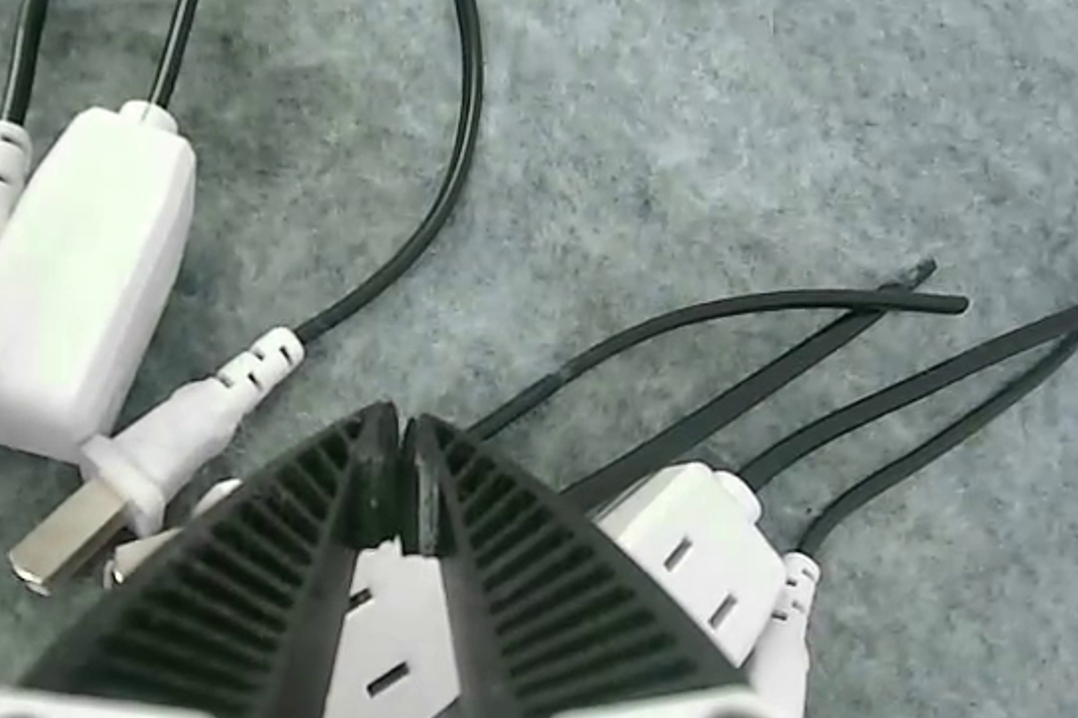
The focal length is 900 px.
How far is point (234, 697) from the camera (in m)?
0.080
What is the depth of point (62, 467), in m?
0.145
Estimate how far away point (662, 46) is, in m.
0.205
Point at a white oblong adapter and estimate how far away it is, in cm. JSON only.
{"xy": [44, 346], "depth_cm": 12.3}
